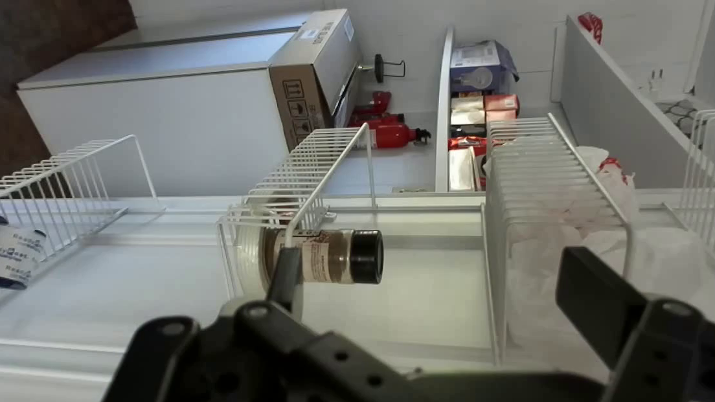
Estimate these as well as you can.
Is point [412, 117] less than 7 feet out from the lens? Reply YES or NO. YES.
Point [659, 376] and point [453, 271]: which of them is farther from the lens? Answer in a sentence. Between point [659, 376] and point [453, 271], the greater distance from the camera belongs to point [453, 271].
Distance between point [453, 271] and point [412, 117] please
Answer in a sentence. Point [453, 271] and point [412, 117] are 3.9 feet apart.
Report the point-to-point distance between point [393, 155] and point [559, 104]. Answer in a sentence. Going straight from point [393, 155] to point [559, 104] covers 1.9 feet.
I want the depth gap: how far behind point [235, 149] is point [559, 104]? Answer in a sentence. The extra depth of point [559, 104] over point [235, 149] is 1.0 feet.
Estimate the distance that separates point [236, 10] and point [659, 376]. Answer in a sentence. Taking depth into account, point [236, 10] and point [659, 376] are 5.6 feet apart.
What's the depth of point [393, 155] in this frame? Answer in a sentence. Relative to the camera, point [393, 155] sits at a depth of 4.6 feet.
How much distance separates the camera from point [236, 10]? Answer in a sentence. The estimated depth of point [236, 10] from the camera is 5.2 feet.
